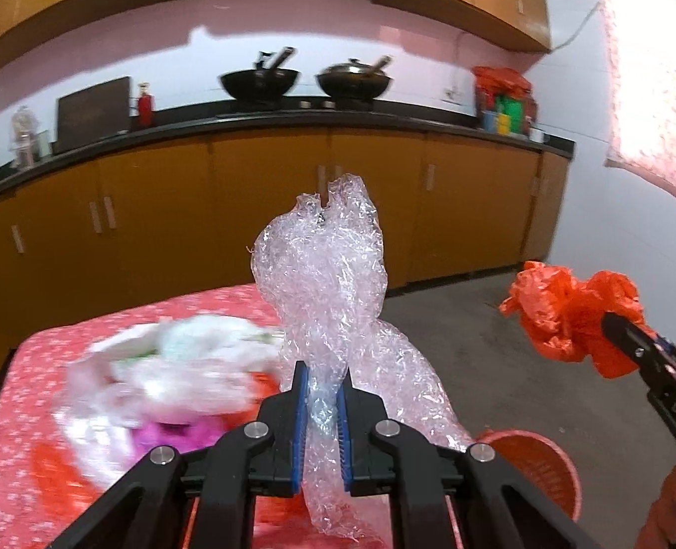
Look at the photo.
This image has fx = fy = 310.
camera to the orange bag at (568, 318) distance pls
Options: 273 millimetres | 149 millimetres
149 millimetres
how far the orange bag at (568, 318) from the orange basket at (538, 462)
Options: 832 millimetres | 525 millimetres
525 millimetres
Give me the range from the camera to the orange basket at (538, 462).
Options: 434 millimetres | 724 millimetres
434 millimetres
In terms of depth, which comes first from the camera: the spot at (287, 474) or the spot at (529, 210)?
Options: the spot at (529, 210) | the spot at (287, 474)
the spot at (287, 474)
